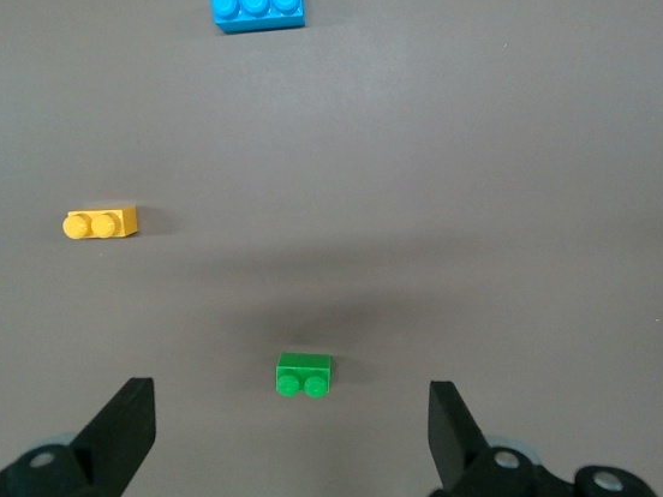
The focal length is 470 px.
- If a bug swapped left and right in a detector, which object would it wrongly call the left one, the green two-stud brick at x=304, y=373 or the yellow block at x=101, y=223?
- the green two-stud brick
- Suppose a pointer is wrongly resting on the yellow block at x=101, y=223 instead of the green two-stud brick at x=304, y=373. To fix it, should it slide left or right in the picture?
- right
